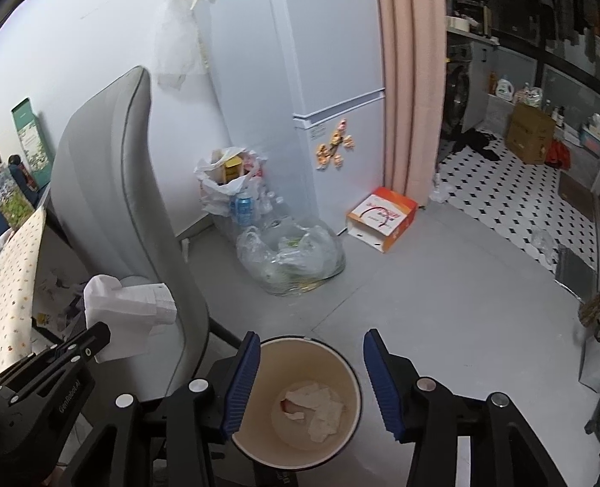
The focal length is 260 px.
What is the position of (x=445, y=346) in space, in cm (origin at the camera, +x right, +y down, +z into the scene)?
(49.9, 34.4, 74.7)

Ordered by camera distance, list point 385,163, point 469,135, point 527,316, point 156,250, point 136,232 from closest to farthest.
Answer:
1. point 136,232
2. point 156,250
3. point 527,316
4. point 385,163
5. point 469,135

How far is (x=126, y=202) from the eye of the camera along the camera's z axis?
0.932ft

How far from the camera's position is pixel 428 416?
0.055 m

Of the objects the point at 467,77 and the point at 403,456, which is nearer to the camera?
the point at 403,456

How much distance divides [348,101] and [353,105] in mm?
33

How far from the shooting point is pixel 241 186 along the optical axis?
3.092 feet

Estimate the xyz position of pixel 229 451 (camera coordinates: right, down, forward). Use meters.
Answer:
(-0.233, 0.648, 0.612)

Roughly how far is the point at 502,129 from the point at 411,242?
1.897 meters

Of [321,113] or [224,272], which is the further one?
[224,272]

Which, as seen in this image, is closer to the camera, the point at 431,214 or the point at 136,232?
the point at 136,232

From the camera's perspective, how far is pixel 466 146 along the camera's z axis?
1.648 m

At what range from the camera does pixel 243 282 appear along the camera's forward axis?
107.1cm

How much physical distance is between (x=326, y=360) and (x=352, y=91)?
2.703 feet

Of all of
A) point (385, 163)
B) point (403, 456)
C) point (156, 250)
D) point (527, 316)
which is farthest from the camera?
point (385, 163)

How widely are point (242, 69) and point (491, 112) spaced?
2302 mm

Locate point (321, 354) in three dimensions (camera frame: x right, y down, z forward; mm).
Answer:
(39, 206, 453)

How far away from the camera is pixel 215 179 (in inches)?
41.55

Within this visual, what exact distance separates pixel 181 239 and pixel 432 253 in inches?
48.35

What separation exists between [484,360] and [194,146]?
146.1 cm

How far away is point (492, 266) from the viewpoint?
36.18 inches

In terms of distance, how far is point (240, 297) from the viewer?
102.2 centimetres

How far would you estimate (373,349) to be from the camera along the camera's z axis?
102 millimetres
